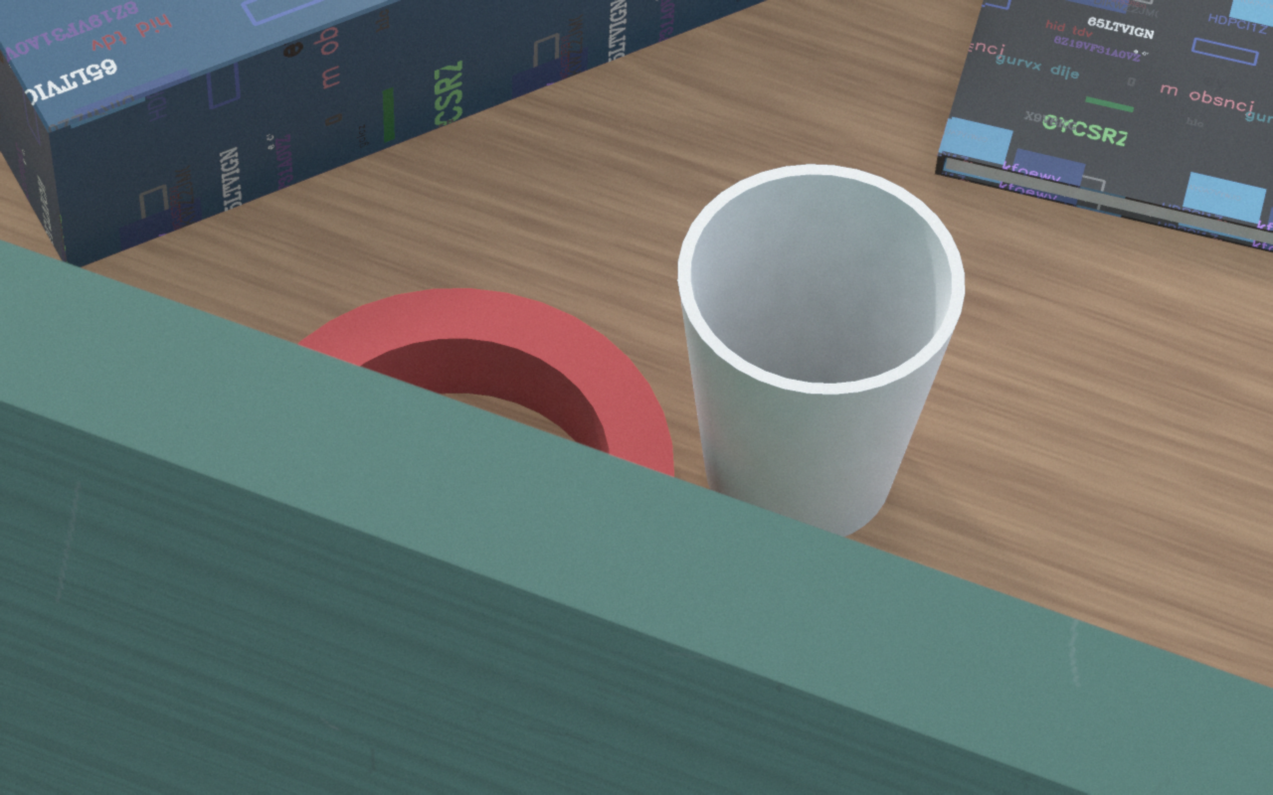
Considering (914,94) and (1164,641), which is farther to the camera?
(914,94)

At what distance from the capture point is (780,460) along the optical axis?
3.082 feet

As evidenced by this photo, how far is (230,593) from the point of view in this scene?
1.465ft

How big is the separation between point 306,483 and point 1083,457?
0.59 m

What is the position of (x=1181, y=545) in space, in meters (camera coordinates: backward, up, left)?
(-0.982, -0.037, -0.137)

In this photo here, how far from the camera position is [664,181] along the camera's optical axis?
1.04m

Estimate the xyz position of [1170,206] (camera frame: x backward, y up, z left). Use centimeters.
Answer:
(-103.3, 5.1, -14.1)

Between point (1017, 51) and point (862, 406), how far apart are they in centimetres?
18.2

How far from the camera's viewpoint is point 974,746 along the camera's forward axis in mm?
411

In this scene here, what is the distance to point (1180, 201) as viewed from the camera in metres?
1.03

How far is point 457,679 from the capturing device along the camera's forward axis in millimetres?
441

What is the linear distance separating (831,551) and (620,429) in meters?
0.54

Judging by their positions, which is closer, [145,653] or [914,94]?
[145,653]

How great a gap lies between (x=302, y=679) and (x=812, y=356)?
0.54 meters

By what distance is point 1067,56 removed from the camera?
106.1cm

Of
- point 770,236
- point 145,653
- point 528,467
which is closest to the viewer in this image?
point 528,467

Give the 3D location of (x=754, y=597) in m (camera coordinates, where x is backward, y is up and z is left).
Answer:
(-0.421, -0.022, -0.013)

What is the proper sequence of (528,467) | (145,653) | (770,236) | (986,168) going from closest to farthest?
(528,467) → (145,653) → (770,236) → (986,168)

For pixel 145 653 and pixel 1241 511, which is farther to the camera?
pixel 1241 511

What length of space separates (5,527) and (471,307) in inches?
21.05

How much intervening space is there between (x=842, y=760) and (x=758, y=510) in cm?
2.9

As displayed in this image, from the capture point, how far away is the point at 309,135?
102.5 cm

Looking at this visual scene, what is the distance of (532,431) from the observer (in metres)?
0.43
